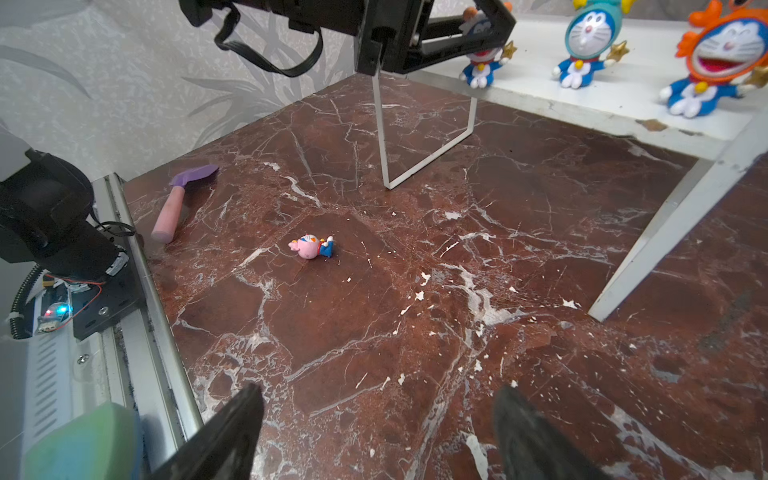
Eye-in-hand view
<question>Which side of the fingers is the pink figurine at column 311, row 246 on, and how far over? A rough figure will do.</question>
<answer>left: 0.07 metres</answer>
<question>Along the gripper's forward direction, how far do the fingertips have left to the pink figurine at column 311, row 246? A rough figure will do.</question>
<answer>0.23 metres</answer>
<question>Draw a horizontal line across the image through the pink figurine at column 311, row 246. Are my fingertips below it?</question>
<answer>yes</answer>
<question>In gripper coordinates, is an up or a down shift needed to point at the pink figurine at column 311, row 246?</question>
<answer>down</answer>
